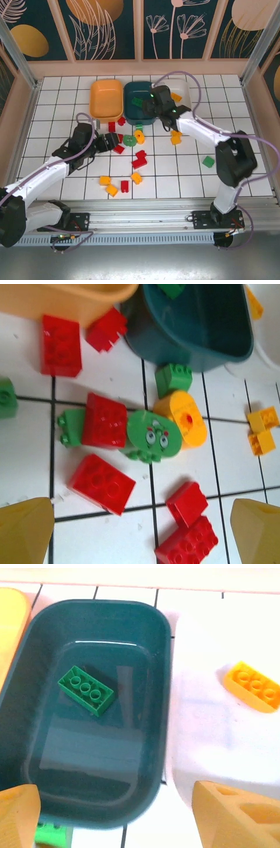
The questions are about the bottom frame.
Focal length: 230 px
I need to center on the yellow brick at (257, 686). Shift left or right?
Going by the photo, right.

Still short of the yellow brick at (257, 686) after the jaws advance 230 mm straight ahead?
no

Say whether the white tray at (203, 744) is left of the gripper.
no

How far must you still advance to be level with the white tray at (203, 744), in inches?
5.7 in.

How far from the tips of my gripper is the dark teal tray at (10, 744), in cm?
My estimate: 18.5 cm.

